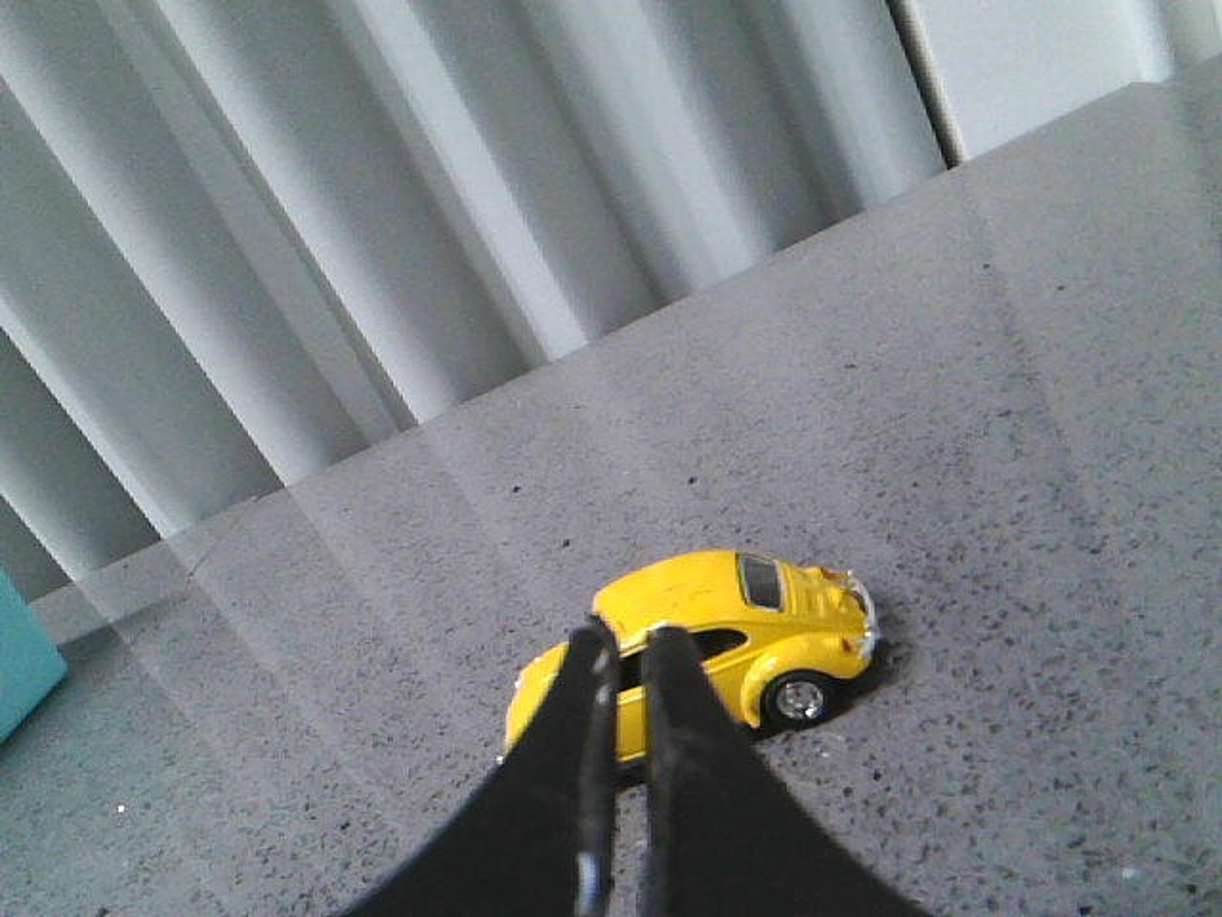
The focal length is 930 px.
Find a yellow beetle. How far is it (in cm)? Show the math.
Location: (783, 631)
Edges: (717, 551), (756, 726)
Size in pixels = √((756 - 717)² + (726 - 551)²) = 179 px
Physical size ≈ 4.6 cm
Distance = focal length × physical size / size in pixels = 930 × 4.6 / 179 = 23.9 cm
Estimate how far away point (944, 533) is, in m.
0.28
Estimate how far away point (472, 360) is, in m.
0.69
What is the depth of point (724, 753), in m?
0.08
